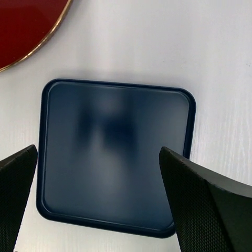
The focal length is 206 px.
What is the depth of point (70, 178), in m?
0.272
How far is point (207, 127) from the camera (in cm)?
24.6
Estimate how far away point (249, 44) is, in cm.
23.2
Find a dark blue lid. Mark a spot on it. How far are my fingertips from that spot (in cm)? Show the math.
Where the fingertips would meet: pixel (97, 150), depth ≈ 14.9 cm
Dark blue lid: pixel (116, 173), depth ≈ 26.4 cm
Forward = object depth - fingertip depth = 26.4 - 14.9 = 11.5 cm
Right of the fingertips ≈ 2.2 cm
Down from the fingertips ≈ 4.3 cm
Straight-line distance = √(forward² + right² + down²) = √(11.5² + 2.2² + 4.3²) = 12.5 cm
